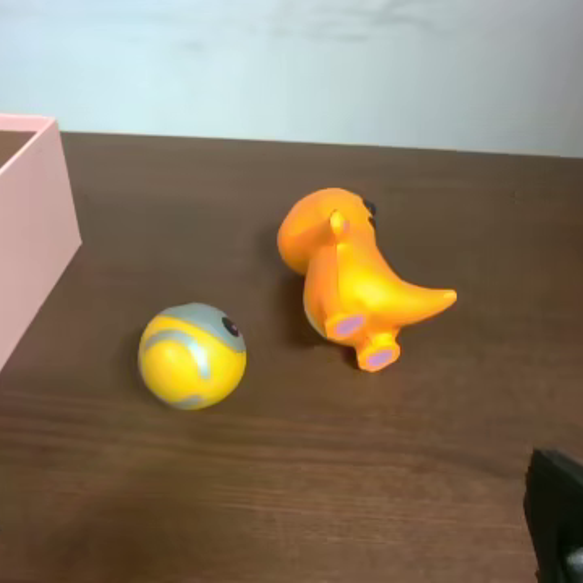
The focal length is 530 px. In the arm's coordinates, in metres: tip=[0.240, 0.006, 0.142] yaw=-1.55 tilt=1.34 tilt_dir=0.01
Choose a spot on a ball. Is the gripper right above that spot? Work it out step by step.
Ball: pixel (193, 357)
Where the gripper would land: below the image
Gap right in the image ≈ -0.025 m
Gap up in the image ≈ 0.144 m
Image right, in the arm's axes = (cos(yaw), sin(yaw)) = (cos(-1.55), sin(-1.55)) = (0.021, -1.000)
Image up, in the arm's axes = (-sin(yaw), cos(yaw)) = (1.000, 0.021)
Move = gap right × image right + gap up × image up = -0.025 × (0.021, -1.000) + 0.144 × (1.000, 0.021) = (0.143, 0.028) m
New position = tip + move = (0.240, 0.006) + (0.143, 0.028) = (0.383, 0.034) m
Distance to move = √(0.143² + 0.028²) = 0.146 m
Lined up (within 0.02 m)? 0.146 ≥ 0.02, so no
